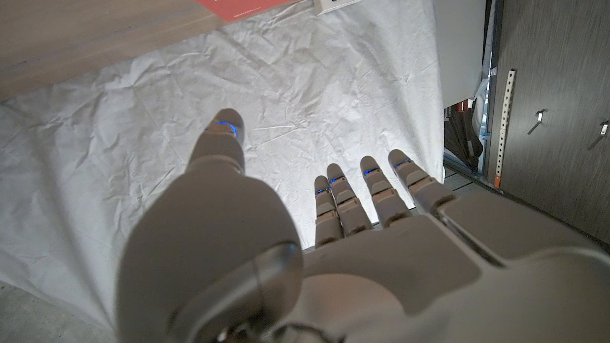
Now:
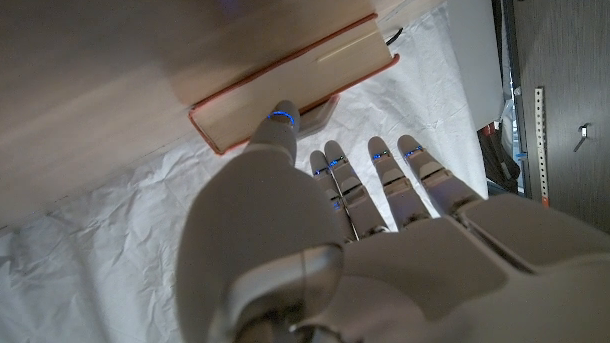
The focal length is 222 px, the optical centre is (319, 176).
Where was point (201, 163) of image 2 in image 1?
[173, 75]
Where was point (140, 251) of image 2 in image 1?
[106, 158]
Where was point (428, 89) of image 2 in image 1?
[404, 39]
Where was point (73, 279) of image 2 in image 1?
[34, 175]
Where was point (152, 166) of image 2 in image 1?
[119, 69]
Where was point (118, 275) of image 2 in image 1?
[83, 178]
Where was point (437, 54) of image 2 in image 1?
[417, 3]
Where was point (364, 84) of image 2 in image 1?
[343, 21]
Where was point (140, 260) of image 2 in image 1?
[106, 167]
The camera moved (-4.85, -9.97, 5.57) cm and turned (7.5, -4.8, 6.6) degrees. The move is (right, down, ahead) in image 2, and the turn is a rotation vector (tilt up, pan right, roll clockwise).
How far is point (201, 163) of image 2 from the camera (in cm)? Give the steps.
In image 1: (173, 75)
Lens distortion: small, but non-square pixels can throw off triangulation
Depth by eye ≈ 66.6 cm
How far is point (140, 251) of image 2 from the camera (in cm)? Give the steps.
In image 1: (106, 158)
Lens distortion: small, but non-square pixels can throw off triangulation
Depth by eye ≈ 69.2 cm
